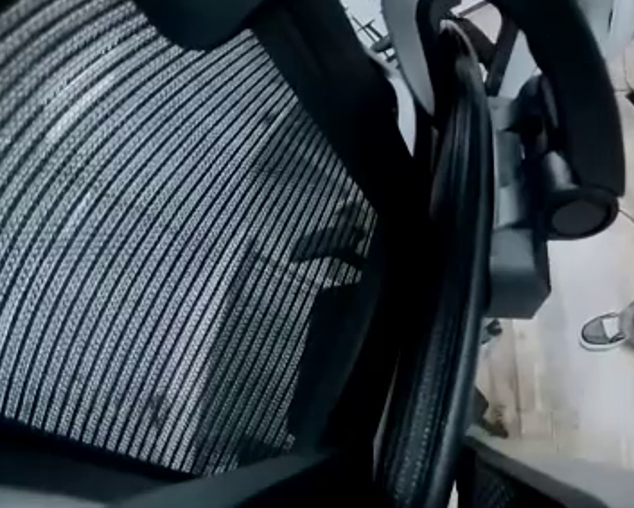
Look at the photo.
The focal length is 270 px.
Measured from the camera, pixel [500, 453] is 0.06 m away.
Out of pixel [564, 428] and pixel [615, 435], closest to the camera is pixel [615, 435].
The depth of pixel [598, 304] is 0.55 m.
The distance between the lens and pixel [606, 453] is 0.32 m.
The camera is separated from pixel [403, 417] by 0.08 m.
Pixel [606, 453] and pixel [591, 268] are 0.63 m apart.
The estimated depth of pixel [591, 268] from the camera is 0.62 m.
